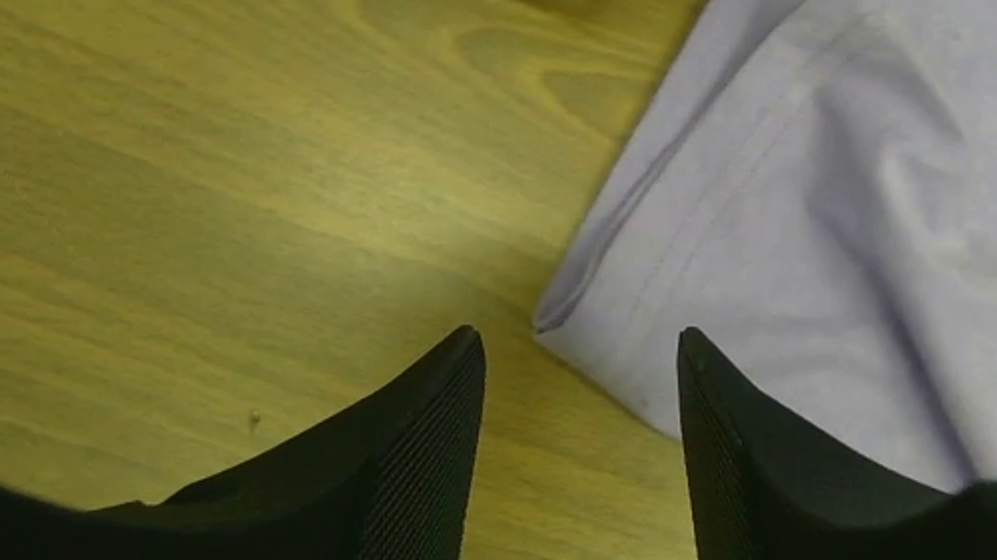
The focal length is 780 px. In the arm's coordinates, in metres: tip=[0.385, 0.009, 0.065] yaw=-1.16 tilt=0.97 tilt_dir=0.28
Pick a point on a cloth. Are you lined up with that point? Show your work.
Cloth: pixel (930, 170)
Spot straight below the gripper: (553, 339)
Error right in the picture ≈ 0.103 m
Error up in the picture ≈ 0.044 m
Picture right, in the arm's axes = (cos(yaw), sin(yaw)) = (cos(-1.16), sin(-1.16)) = (0.399, -0.917)
Picture up, in the arm's axes = (-sin(yaw), cos(yaw)) = (0.917, 0.399)
Move = error right · picture right + error up · picture up = 0.103 · (0.399, -0.917) + 0.044 · (0.917, 0.399) = (0.081, -0.077) m
New position = tip + move = (0.385, 0.009) + (0.081, -0.077) = (0.466, -0.068) m
Length of the move = √(0.081² + (-0.077)²) = 0.112 m
Lined up (within 0.02 m)? 0.112 ≥ 0.02, so no
